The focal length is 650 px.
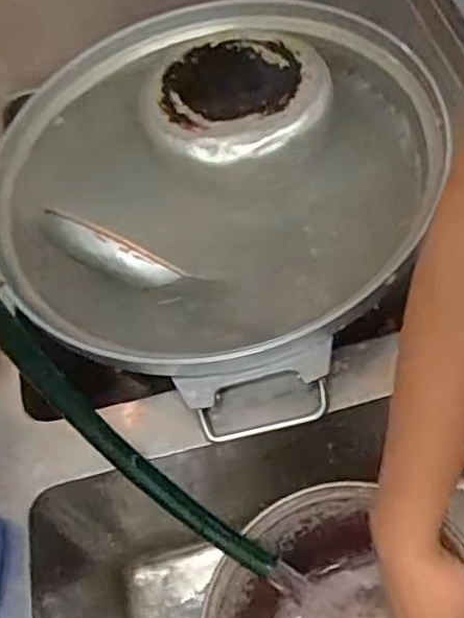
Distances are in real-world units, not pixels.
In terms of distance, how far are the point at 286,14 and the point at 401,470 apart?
0.550 meters

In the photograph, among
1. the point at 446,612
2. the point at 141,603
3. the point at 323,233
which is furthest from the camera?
the point at 141,603

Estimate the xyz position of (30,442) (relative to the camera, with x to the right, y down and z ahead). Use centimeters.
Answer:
(-17.4, 11.7, 57.7)

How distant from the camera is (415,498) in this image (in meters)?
0.473

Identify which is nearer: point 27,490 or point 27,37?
point 27,490

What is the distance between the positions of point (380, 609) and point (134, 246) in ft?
1.362

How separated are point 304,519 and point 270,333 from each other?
17.6cm

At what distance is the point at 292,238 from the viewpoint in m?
0.634

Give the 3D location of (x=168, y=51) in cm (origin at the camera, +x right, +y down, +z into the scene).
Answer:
(-7.5, -31.3, 81.4)

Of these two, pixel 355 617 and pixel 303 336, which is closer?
pixel 303 336

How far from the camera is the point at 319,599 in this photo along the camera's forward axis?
62.6 centimetres

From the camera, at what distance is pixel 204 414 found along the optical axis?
0.561 metres

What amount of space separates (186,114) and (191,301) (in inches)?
8.39

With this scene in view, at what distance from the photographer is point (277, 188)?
65.9 centimetres

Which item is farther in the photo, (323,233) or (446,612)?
(323,233)

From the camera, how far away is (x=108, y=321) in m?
0.591

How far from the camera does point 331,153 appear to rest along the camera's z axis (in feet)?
2.226

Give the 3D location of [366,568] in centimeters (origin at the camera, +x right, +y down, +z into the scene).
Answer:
(13.5, 26.1, 63.1)

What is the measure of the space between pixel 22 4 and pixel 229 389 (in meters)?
0.741

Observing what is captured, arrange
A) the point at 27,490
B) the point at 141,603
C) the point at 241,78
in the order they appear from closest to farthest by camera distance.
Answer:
1. the point at 27,490
2. the point at 241,78
3. the point at 141,603

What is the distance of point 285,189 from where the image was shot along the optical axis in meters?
0.659

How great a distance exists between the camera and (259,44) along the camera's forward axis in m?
0.735

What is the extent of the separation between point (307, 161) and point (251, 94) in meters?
0.093
